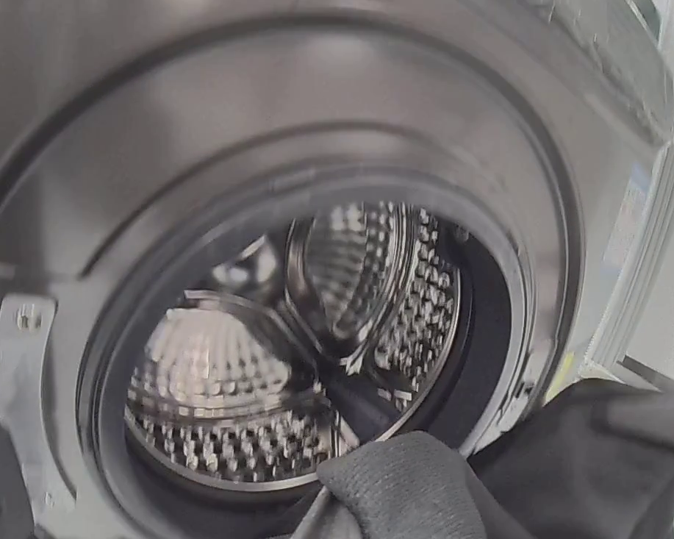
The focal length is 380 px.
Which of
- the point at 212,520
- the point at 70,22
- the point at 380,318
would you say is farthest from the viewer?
the point at 380,318

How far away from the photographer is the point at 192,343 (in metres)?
0.488

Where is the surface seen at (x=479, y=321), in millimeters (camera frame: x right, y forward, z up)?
(126, 322, -47)

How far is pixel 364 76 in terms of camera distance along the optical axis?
169 mm

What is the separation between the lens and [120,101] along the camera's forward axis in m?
0.130

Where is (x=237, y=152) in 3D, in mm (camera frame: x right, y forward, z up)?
(-43, 158, 50)

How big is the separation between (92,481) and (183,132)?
7.39 inches

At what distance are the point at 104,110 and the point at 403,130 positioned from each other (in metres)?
0.140

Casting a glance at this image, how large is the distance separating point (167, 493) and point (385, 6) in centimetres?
33.7

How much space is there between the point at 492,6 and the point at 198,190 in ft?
0.589

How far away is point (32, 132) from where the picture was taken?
0.116 meters

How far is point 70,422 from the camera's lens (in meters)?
0.159

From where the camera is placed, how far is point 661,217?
5.099 ft

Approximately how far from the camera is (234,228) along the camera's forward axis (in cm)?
16.2

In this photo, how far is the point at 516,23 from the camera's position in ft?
0.593

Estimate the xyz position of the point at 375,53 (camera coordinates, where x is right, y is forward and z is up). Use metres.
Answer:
(0.017, 0.165, 0.103)

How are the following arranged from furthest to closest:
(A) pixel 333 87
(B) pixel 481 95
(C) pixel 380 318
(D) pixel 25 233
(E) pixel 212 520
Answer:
(C) pixel 380 318 → (E) pixel 212 520 → (B) pixel 481 95 → (A) pixel 333 87 → (D) pixel 25 233

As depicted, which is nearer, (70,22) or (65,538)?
(70,22)

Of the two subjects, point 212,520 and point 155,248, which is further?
point 212,520

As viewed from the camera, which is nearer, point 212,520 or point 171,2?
point 171,2

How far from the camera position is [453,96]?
0.193 meters

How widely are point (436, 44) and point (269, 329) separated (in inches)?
16.87

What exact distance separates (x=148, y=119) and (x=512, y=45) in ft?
0.640
